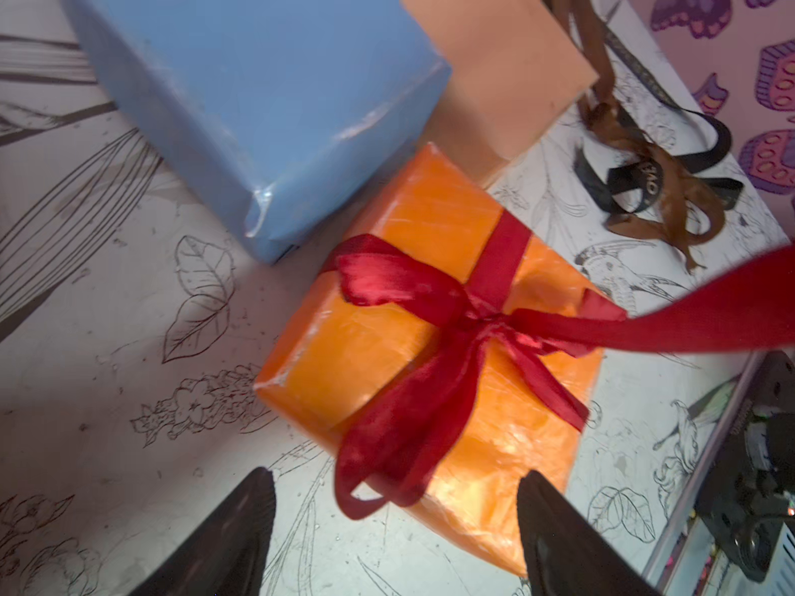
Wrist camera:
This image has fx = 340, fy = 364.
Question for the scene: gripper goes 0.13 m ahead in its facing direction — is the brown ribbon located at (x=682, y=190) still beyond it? Yes.
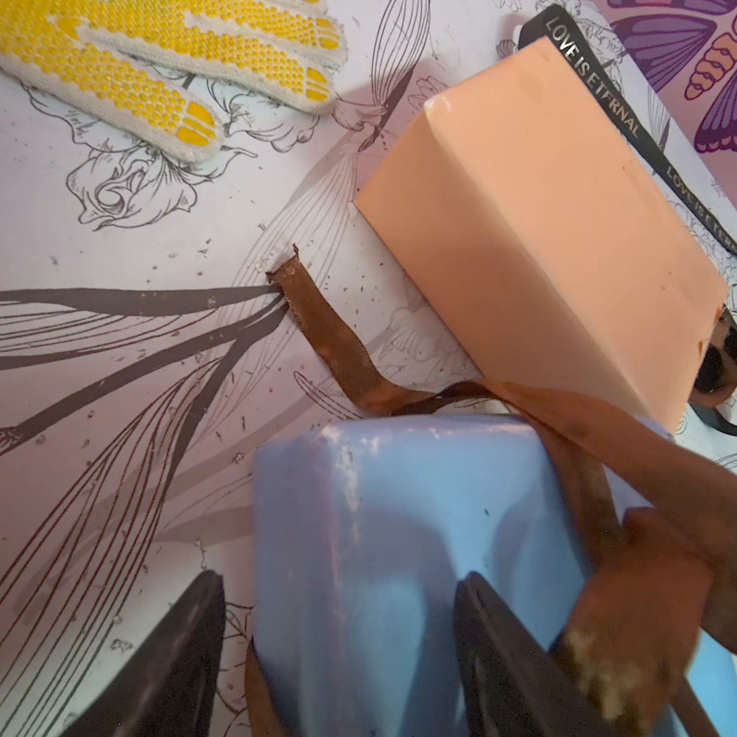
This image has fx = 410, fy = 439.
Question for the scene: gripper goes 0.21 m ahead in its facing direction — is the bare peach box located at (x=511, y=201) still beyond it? No.
